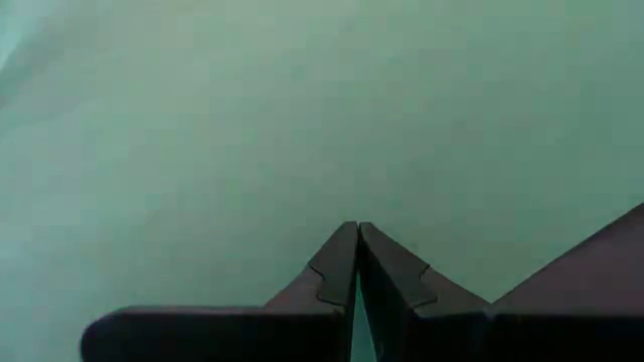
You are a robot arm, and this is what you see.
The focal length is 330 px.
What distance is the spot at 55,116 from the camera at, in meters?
0.119 meters
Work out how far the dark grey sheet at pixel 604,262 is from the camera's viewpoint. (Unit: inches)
4.2 inches
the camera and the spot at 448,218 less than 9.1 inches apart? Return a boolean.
true
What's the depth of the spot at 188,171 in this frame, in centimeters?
11.4 centimeters
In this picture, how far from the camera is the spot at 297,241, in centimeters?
10.8 centimeters
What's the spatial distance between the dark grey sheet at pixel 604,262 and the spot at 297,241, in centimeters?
10.1 centimeters
